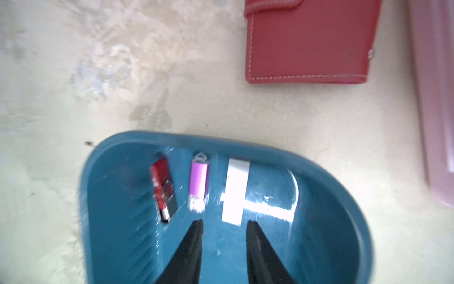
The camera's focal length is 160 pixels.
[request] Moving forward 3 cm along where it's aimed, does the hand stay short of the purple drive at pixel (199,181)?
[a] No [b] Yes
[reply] [b]
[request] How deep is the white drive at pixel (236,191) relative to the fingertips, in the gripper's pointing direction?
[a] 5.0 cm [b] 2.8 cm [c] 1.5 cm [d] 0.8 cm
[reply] [a]
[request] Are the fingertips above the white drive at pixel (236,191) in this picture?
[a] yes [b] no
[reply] [b]
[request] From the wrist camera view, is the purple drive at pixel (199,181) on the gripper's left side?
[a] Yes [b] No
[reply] [a]
